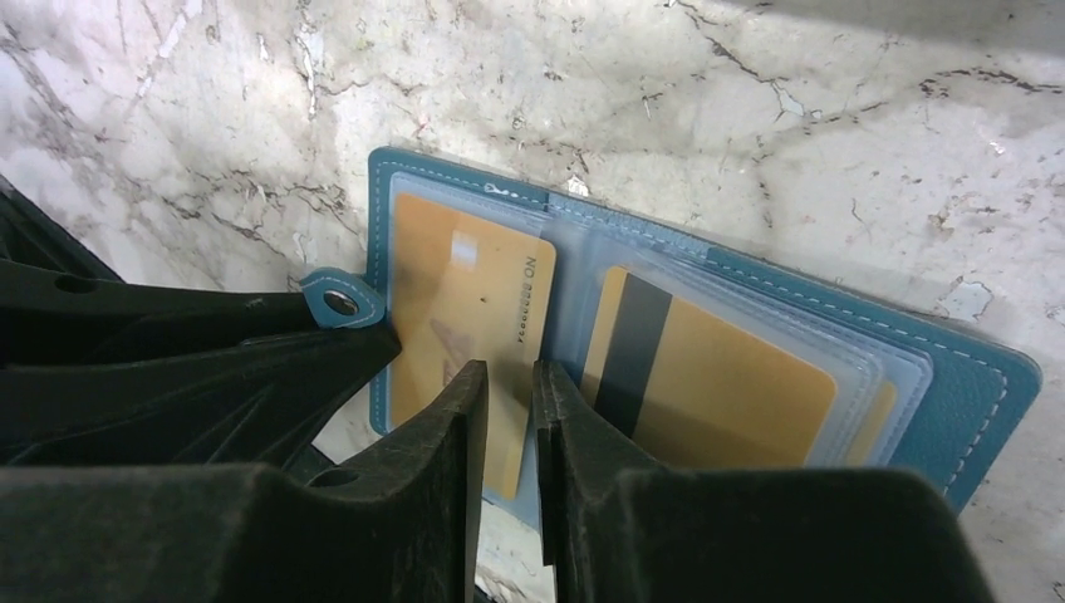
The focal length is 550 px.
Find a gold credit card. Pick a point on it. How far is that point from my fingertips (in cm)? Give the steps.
Where the fingertips would meet: at (511, 372), depth ~ 14.9 cm
Gold credit card: at (719, 401), depth ~ 12.4 cm
Forward = object depth - fingertip depth = 12.4 - 14.9 = -2.5 cm
Right of the fingertips ~ 4.8 cm
Down from the fingertips ~ 0.4 cm
Straight-line distance = sqrt(forward**2 + right**2 + down**2) = sqrt((-2.5)**2 + 4.8**2 + 0.4**2) = 5.4 cm
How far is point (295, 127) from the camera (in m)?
0.183
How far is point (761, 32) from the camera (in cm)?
10.4
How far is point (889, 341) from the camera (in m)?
0.104
